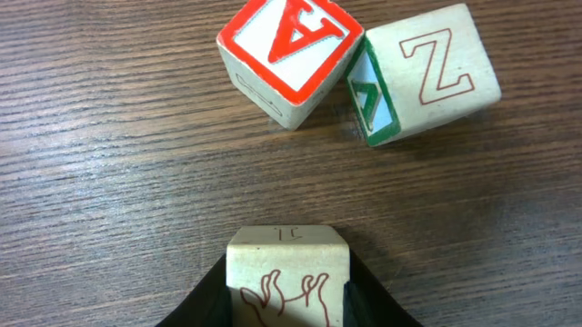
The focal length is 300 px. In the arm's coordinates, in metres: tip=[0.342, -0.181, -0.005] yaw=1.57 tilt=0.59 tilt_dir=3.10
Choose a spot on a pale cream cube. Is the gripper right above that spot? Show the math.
Pale cream cube: at (288, 273)
Spot straight below the gripper: (289, 268)
Offset right in the picture: about -0.001 m
Offset up in the picture: about 0.003 m
Picture right, in the arm's axes = (cos(yaw), sin(yaw)) = (cos(1.57), sin(1.57)) = (0.001, 1.000)
Picture up, in the arm's axes = (-sin(yaw), cos(yaw)) = (-1.000, 0.001)
Move = offset right * picture right + offset up * picture up = -0.001 * (0.001, 1.000) + 0.003 * (-1.000, 0.001) = (-0.003, -0.001) m
Target = tip + move = (0.342, -0.181) + (-0.003, -0.001) = (0.339, -0.182) m
Length of the move = sqrt((-0.003)^2 + (-0.001)^2) = 0.003 m
Lined up (within 0.02 m)? 0.003 < 0.02, so yes
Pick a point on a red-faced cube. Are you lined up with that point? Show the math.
Red-faced cube: at (289, 58)
Spot straight below the gripper: (289, 268)
Offset right in the picture: about -0.002 m
Offset up in the picture: about 0.059 m
Picture right, in the arm's axes = (cos(yaw), sin(yaw)) = (cos(1.57), sin(1.57)) = (0.001, 1.000)
Picture up, in the arm's axes = (-sin(yaw), cos(yaw)) = (-1.000, 0.001)
Move = offset right * picture right + offset up * picture up = -0.002 * (0.001, 1.000) + 0.059 * (-1.000, 0.001) = (-0.059, -0.002) m
Target = tip + move = (0.342, -0.181) + (-0.059, -0.002) = (0.283, -0.183) m
Length of the move = sqrt((-0.059)^2 + (-0.002)^2) = 0.059 m
Lined up (within 0.02 m)? 0.059 >= 0.02, so no
